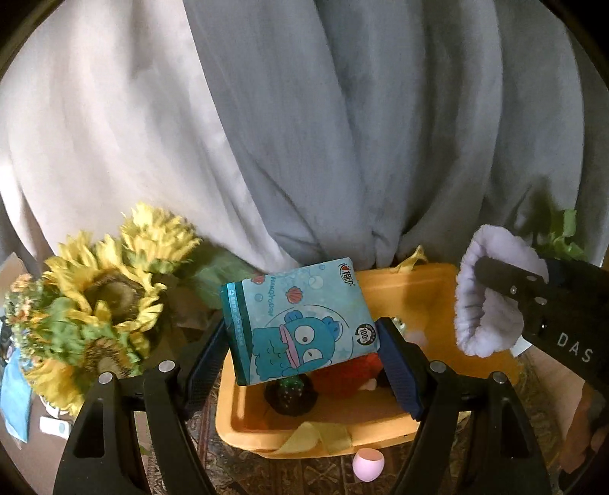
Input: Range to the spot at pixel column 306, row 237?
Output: 356 mm
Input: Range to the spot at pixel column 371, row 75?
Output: 163 mm
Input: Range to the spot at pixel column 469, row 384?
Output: 61 mm
